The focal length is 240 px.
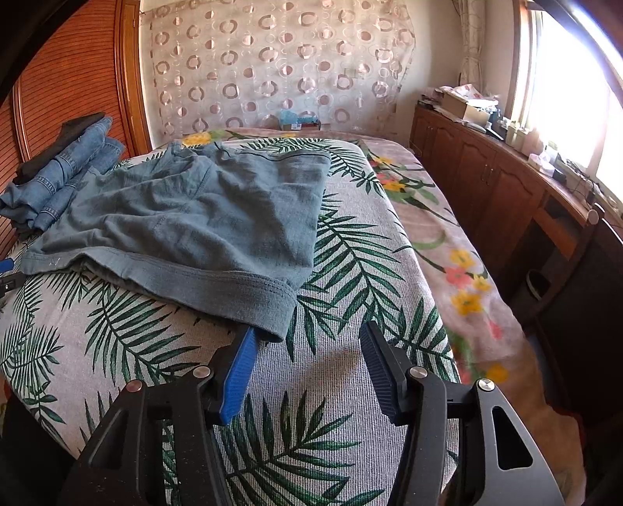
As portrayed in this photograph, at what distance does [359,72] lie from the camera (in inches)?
58.26

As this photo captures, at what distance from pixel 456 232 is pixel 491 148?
0.762 metres

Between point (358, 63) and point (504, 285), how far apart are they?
1916 mm

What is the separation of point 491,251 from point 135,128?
6.850 feet

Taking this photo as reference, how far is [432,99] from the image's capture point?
4.814 feet

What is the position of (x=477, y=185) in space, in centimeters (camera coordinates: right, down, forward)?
(95.5, -46.8, 110.1)

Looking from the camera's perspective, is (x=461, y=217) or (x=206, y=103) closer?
(x=461, y=217)

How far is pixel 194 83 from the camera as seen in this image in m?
1.489

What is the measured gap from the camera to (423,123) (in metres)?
1.596

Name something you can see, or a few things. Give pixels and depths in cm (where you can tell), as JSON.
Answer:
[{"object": "wooden cabinet", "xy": [506, 187], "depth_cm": 86.9}, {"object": "pants", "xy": [203, 217]}]

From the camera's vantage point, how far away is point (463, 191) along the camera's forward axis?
48.93 inches

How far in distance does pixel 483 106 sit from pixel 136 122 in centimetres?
218.9

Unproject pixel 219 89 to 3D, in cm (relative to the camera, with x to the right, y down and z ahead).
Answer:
(-79.6, -153.3, 157.2)

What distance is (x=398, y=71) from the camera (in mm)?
1427

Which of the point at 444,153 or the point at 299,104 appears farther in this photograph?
the point at 299,104

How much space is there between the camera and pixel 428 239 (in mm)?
661

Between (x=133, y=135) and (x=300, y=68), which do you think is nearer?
(x=133, y=135)

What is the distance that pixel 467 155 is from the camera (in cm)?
114.5
